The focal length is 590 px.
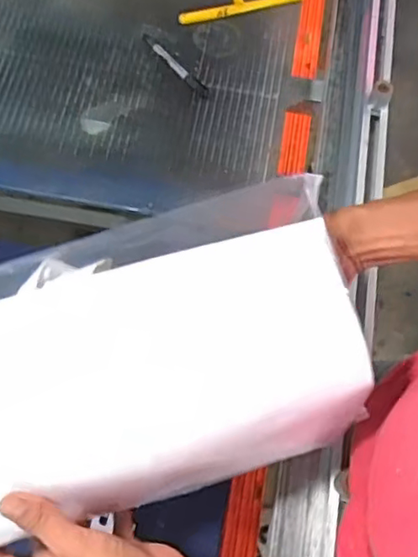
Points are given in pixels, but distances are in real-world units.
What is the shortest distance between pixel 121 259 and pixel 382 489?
258 millimetres

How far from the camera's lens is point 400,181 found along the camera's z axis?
1557mm

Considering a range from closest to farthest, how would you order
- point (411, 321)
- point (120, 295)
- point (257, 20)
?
point (120, 295), point (257, 20), point (411, 321)

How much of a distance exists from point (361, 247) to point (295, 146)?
69.6 centimetres

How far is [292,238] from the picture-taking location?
0.451m

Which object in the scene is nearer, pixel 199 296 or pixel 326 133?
pixel 199 296

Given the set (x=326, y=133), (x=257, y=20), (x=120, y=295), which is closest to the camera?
(x=120, y=295)

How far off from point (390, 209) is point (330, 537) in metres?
0.314

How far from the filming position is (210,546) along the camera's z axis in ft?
1.932

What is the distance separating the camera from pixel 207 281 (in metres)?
0.445

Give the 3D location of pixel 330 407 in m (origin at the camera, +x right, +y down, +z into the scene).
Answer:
(0.094, 0.099, 0.459)

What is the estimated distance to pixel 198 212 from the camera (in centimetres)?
47.2

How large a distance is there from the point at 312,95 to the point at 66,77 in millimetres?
354

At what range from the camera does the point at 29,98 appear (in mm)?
785

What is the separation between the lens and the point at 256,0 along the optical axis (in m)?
0.837

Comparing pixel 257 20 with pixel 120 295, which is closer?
pixel 120 295

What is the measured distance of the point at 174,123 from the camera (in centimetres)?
76.5

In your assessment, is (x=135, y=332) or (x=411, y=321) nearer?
(x=135, y=332)

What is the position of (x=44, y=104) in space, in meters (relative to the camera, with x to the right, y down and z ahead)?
(-0.215, -0.229, 0.782)

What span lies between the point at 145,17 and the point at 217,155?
0.813 ft

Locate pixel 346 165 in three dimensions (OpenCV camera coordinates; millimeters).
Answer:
(173, -142, 737)

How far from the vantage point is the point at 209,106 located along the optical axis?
30.47 inches

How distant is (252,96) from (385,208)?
1.140 ft
